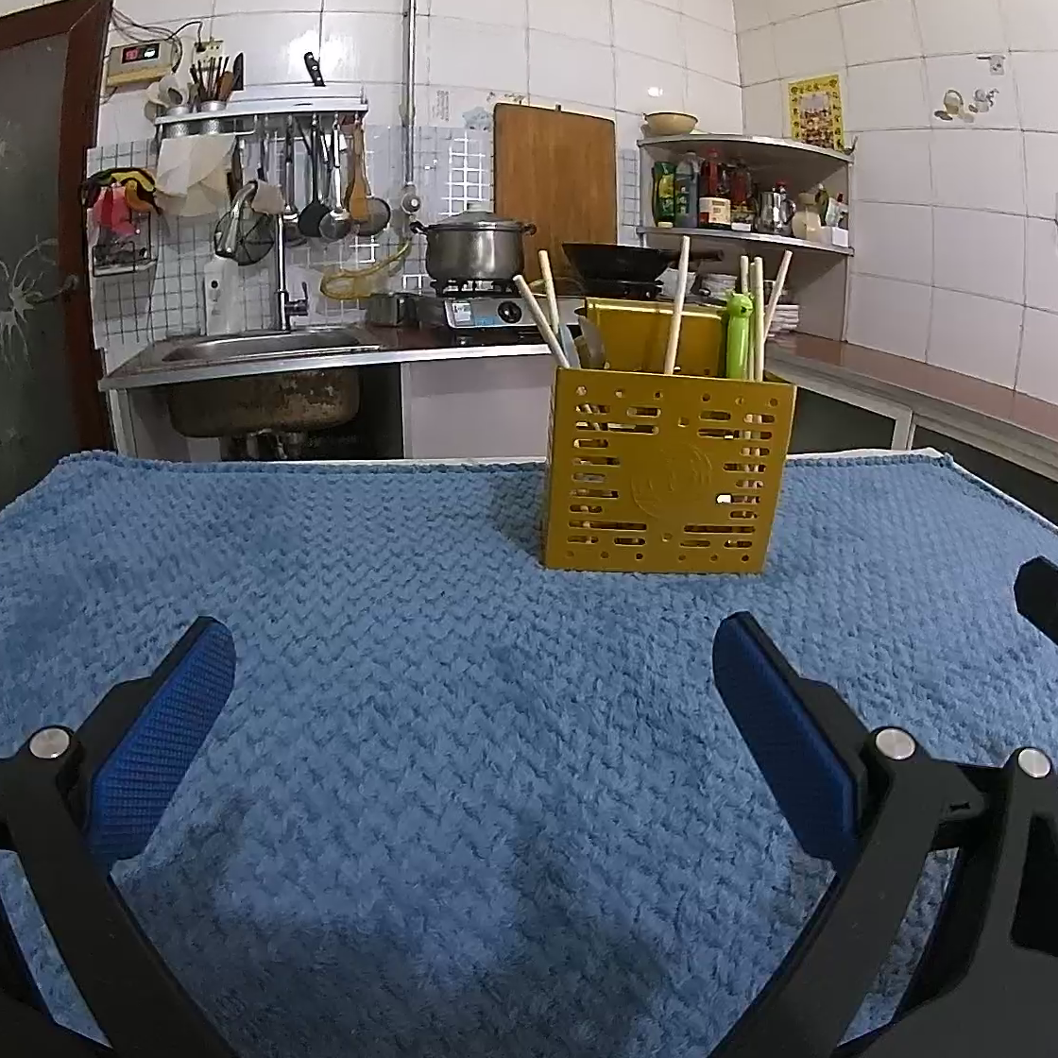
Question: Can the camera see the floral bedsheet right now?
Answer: no

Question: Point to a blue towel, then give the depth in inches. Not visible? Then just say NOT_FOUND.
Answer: (376,613), 12.5 inches

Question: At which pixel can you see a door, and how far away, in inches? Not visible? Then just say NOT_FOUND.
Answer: (12,254), 49.8 inches

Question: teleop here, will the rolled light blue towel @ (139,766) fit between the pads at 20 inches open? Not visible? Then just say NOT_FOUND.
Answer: NOT_FOUND

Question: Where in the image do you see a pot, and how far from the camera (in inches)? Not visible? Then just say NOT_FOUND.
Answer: (475,249), 52.0 inches

